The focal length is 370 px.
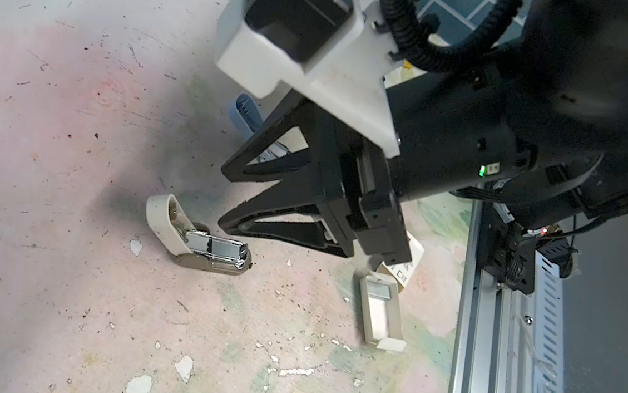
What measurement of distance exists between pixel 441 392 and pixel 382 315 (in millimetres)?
82

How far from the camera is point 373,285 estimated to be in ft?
1.233

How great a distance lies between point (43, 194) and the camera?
245mm

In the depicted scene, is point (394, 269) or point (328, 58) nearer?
point (328, 58)

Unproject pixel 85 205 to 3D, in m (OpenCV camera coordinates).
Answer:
(-0.178, 0.005, 0.259)

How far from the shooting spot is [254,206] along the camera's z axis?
0.722 ft

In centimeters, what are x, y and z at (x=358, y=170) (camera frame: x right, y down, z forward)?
(1.8, -1.1, 19.3)

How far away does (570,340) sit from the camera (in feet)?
1.631

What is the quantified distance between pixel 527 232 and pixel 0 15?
59.1 centimetres

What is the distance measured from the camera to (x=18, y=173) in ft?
0.789

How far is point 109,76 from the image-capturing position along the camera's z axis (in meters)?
0.321

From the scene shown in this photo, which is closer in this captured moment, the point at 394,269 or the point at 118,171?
the point at 118,171

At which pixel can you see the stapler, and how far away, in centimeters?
(194,247), 26.7 centimeters

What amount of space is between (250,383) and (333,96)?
212 mm

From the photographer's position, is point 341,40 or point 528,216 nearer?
point 341,40

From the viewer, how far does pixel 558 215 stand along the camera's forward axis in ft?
1.567

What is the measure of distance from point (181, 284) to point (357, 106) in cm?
19.0

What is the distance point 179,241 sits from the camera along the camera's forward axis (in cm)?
25.0
